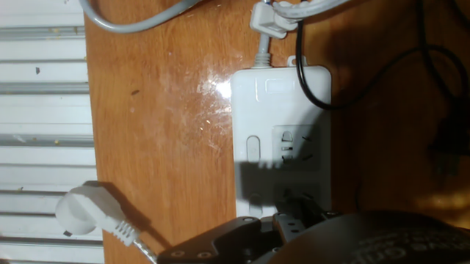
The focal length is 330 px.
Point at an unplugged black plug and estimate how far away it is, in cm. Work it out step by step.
Pixel: (449, 146)
Endpoints: (449, 114), (449, 174)
Apparent size = 174 - 114 = 60 px
Actual size ≈ 4.6 cm
Distance = focal length × actual size / apparent size = 330 × 4.6 / 60 = 25.3 cm
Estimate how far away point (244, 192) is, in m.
0.24
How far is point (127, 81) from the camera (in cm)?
27.1
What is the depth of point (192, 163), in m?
0.28
